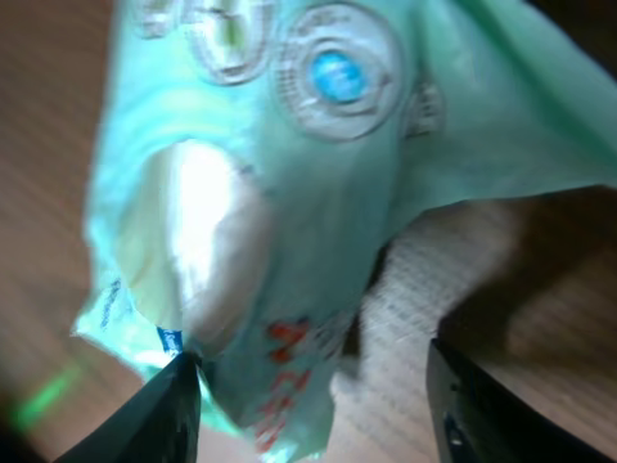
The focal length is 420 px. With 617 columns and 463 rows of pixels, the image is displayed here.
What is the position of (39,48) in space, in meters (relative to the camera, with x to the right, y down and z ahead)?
(-0.069, -0.047, 0.104)

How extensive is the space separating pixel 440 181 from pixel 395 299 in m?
0.03

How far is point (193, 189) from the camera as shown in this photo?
0.07m

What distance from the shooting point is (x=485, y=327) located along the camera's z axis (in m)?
0.09

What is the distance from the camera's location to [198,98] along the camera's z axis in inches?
2.69

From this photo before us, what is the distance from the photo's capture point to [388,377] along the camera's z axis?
0.11 meters

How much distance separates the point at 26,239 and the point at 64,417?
0.11m

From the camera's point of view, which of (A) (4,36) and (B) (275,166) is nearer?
(B) (275,166)

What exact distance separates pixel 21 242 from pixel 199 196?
115 mm

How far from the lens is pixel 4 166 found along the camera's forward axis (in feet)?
0.43

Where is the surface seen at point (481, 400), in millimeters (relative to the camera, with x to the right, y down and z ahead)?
(28, 27, 68)

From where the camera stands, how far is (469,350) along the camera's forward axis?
0.313 feet

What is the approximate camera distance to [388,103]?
2.48 inches

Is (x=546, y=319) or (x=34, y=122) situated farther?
(x=34, y=122)

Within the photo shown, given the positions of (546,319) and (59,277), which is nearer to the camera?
(546,319)

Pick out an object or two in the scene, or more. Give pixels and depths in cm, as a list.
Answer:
- green packet (268, 205): 7.0 cm

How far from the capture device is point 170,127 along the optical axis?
7.2cm

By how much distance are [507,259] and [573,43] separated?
39mm
